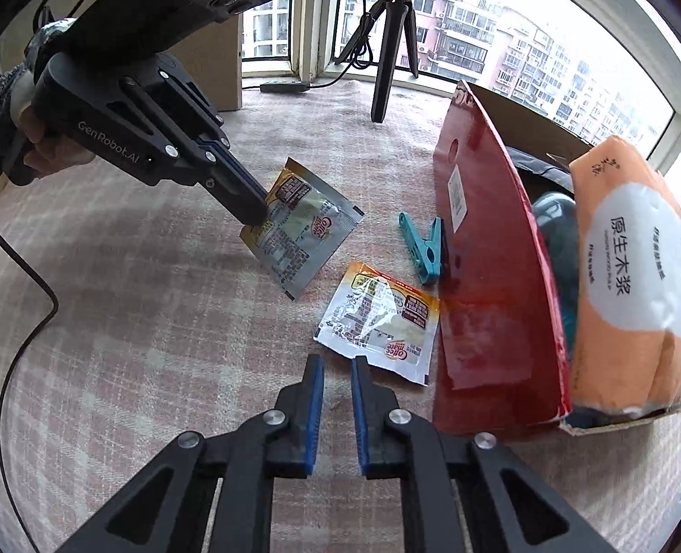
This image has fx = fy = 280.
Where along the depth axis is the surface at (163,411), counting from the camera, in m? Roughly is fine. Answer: 0.12
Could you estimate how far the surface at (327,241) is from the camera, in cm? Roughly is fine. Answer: 14
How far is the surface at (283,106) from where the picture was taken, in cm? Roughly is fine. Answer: 31
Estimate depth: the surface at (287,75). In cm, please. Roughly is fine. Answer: 36
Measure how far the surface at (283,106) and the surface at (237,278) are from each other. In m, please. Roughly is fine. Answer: 0.26
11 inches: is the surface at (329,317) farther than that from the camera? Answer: no
